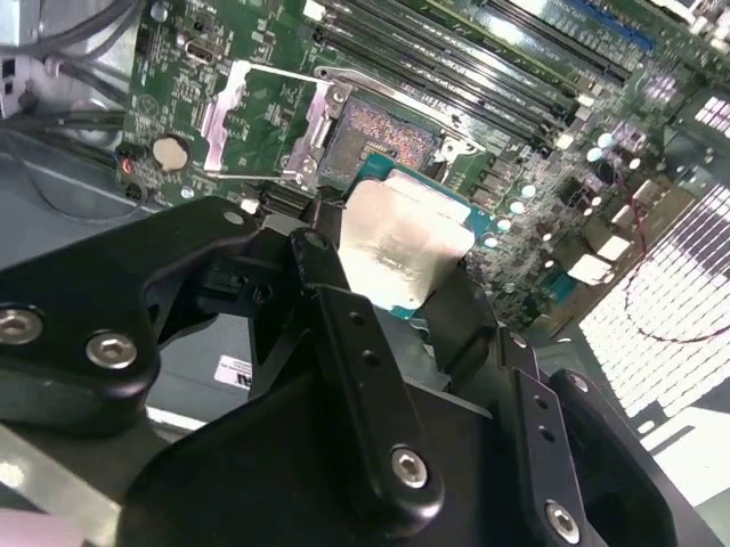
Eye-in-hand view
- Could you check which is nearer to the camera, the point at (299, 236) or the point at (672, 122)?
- the point at (299, 236)
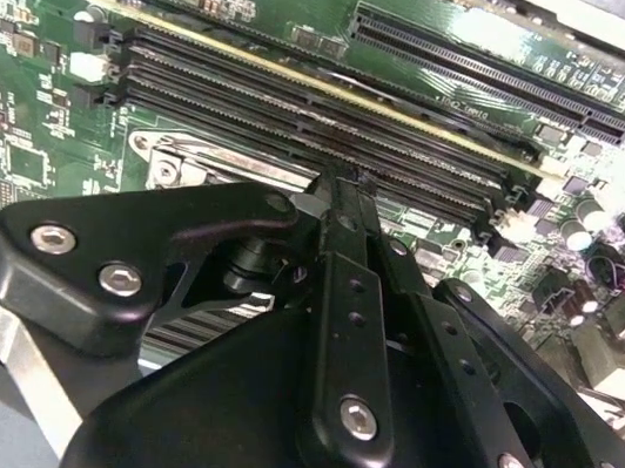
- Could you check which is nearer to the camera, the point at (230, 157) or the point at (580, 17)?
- the point at (580, 17)
